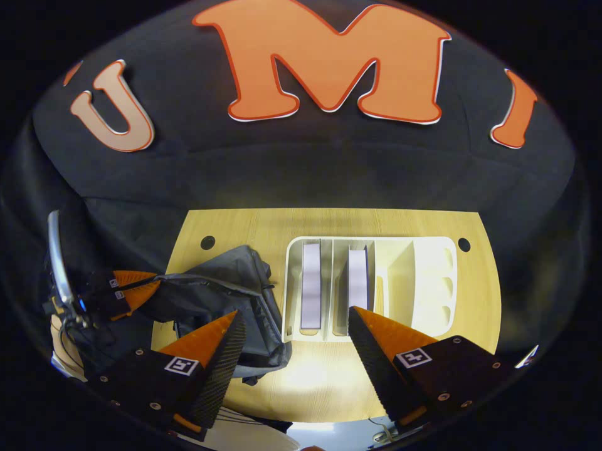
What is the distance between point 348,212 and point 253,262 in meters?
0.340

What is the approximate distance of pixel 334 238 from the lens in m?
0.378

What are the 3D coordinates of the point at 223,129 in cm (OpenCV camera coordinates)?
(-13.9, -20.3, 31.4)

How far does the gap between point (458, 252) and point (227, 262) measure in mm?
717

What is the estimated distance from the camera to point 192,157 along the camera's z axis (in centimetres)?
40.0

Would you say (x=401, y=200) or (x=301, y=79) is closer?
(x=301, y=79)

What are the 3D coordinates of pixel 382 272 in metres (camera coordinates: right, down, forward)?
(0.222, 0.140, 0.501)

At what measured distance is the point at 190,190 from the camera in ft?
1.833

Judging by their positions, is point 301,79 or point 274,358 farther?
point 274,358

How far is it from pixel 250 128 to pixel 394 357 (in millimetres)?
386

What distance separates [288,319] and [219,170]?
427mm

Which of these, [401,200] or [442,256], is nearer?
[442,256]

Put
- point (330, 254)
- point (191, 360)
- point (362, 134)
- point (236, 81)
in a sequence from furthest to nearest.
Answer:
point (330, 254), point (362, 134), point (236, 81), point (191, 360)

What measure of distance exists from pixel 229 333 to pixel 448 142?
1.540ft

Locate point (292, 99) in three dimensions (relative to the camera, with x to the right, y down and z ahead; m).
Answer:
(-0.009, -0.215, 0.248)

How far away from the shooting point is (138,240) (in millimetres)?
740

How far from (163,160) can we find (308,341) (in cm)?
63.1

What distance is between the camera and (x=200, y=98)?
233 mm

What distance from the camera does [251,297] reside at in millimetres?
446

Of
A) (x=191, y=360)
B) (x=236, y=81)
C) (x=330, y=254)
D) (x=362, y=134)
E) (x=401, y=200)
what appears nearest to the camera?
(x=191, y=360)

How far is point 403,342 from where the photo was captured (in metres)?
0.084

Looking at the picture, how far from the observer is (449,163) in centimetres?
34.8

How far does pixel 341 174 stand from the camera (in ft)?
1.476
